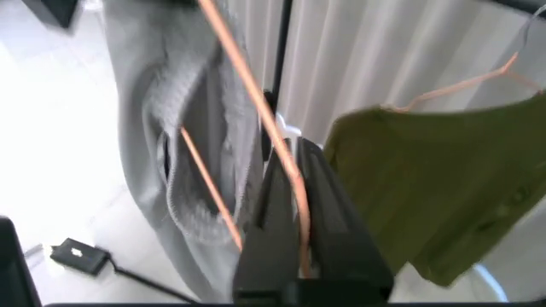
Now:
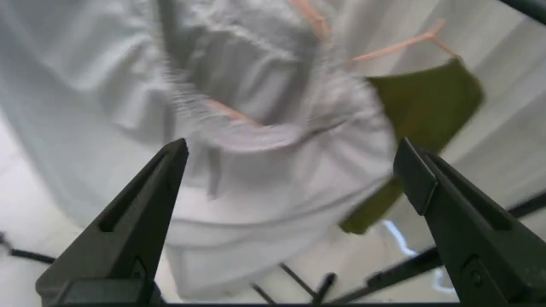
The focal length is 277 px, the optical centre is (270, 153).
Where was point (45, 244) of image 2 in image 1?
[141, 264]
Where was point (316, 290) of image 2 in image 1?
out of view
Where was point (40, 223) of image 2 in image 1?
[138, 245]
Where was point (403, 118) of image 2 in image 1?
[486, 155]
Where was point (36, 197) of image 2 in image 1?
[136, 222]
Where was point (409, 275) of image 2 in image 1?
out of view
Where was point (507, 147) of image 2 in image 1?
out of view
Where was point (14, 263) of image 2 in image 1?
[118, 279]
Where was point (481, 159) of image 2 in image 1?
out of view
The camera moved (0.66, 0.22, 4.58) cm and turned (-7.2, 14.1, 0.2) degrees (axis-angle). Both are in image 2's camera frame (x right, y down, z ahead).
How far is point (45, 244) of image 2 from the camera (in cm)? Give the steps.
Same point in image 1: (141, 264)
Lens distortion: small
With the camera's turn undone = (141, 264) rotated by (7.2, -14.1, -0.2) degrees = (54, 240)
Disparity in x = 54 - 45 = 9 px, too small to triangulate
Depth ≈ 97.3 cm
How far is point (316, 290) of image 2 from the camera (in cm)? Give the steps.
Same point in image 1: out of view, so can't triangulate
Depth ≈ 113.7 cm
